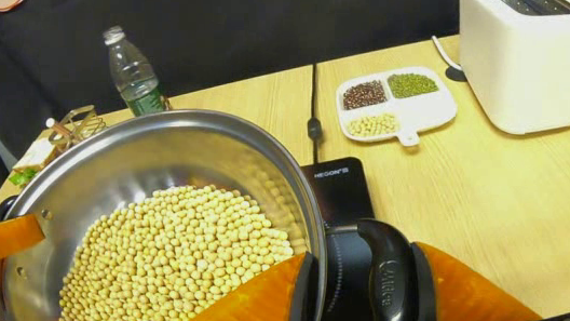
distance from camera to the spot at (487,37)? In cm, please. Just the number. 29.3
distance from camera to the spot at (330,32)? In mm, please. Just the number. 639
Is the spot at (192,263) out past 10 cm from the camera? Yes
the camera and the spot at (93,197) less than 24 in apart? Yes
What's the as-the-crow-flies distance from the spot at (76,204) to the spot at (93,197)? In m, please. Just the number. 0.019
